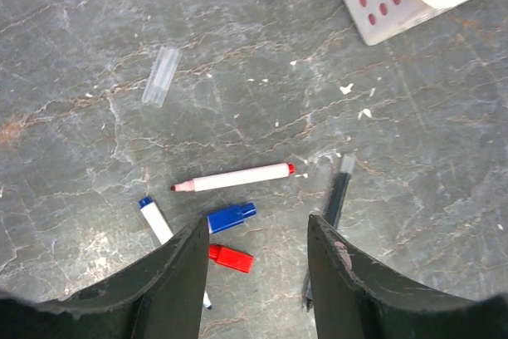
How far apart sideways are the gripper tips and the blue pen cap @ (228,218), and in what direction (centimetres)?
left by 2.0 cm
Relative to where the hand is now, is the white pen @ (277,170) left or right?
right
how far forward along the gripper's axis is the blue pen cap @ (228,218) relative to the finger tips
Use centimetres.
approx. 5.1 cm
